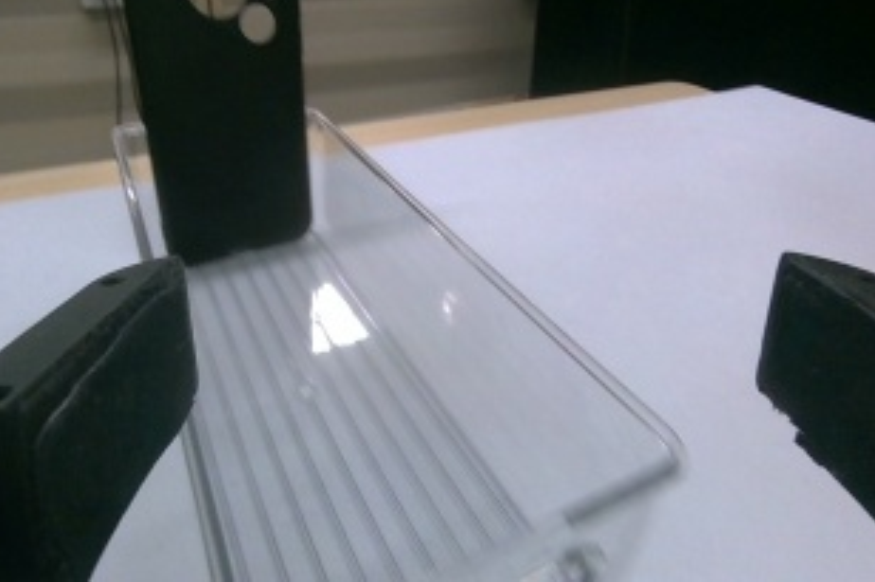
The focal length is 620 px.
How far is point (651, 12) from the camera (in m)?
1.492
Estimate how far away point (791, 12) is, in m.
1.182
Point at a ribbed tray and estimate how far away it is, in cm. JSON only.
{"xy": [382, 398], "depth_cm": 24.9}
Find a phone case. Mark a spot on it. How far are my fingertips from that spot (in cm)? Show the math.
Where the fingertips would meet: at (468, 282), depth ≈ 11.4 cm
Phone case: at (214, 78), depth ≈ 28.4 cm
Forward = object depth − fingertip depth = 28.4 − 11.4 = 17.0 cm
Right of the fingertips ≈ -10.3 cm
Down from the fingertips ≈ -8.3 cm
Total distance = √(forward² + right² + down²) = √(17.0² + (-10.3)² + (-8.3)²) = 21.5 cm
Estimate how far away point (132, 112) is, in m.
1.413
